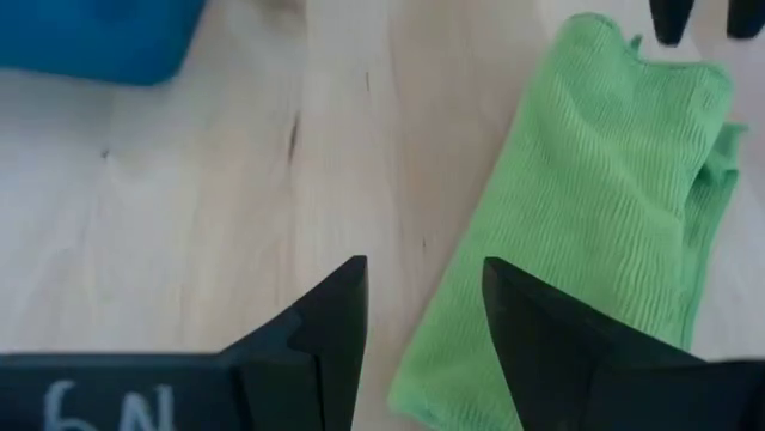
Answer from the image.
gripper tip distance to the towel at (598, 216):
9.3 cm
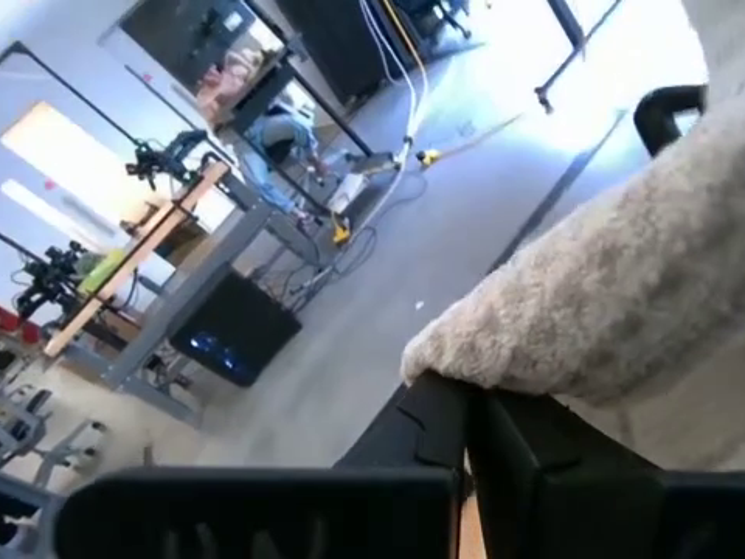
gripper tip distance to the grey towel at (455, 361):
2.3 cm
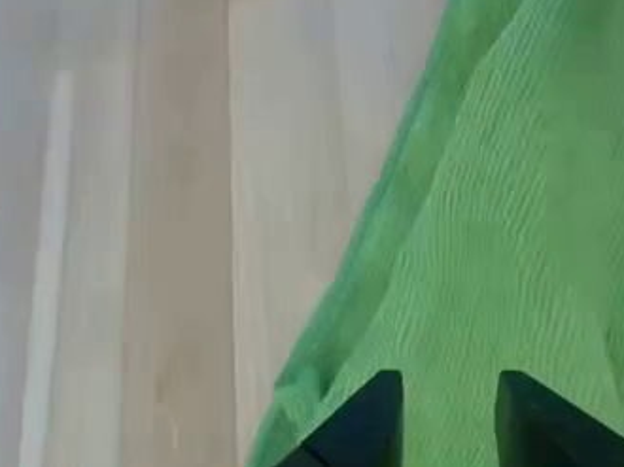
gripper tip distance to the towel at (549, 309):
7.3 cm
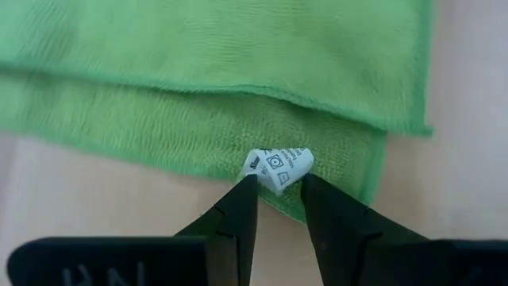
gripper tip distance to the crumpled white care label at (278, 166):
1.2 cm
